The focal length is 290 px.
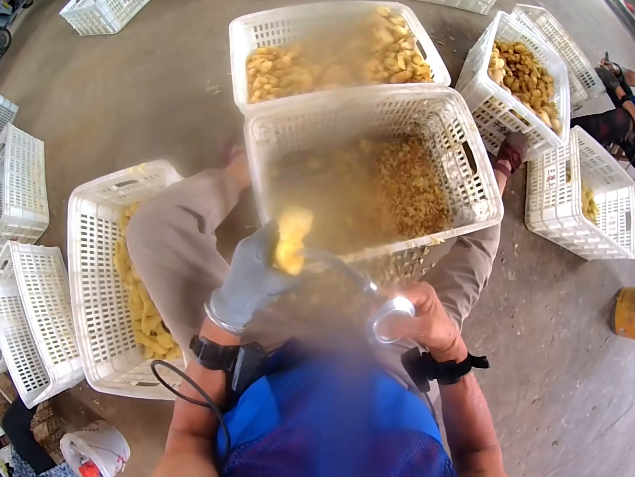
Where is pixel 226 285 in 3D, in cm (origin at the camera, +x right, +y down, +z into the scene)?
(-10.7, 5.3, 31.8)

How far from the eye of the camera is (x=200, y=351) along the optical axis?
312 mm

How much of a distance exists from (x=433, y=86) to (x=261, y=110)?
0.40 m

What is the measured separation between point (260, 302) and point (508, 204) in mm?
942

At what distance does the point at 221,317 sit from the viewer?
0.31 metres

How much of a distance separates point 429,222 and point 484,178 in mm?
243

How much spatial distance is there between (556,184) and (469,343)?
62.8 cm

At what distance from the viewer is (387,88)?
0.56 metres

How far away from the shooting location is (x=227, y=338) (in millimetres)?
323

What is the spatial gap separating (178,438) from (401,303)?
344 mm

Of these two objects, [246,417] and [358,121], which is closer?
[246,417]

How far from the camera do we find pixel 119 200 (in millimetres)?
649

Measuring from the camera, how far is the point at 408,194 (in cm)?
79.3

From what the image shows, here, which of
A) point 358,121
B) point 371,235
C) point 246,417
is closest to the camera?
point 246,417

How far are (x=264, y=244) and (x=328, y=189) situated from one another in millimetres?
497

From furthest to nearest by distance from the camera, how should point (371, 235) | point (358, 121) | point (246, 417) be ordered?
point (371, 235) > point (358, 121) > point (246, 417)

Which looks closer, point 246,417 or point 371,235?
point 246,417

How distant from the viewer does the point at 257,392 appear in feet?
0.92

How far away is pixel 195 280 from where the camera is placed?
15.59 inches

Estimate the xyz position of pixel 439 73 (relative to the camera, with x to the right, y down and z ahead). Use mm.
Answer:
(308, -440, 607)

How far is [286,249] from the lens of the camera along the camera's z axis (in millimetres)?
319

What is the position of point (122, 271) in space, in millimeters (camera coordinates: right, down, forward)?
(-603, 87, 725)
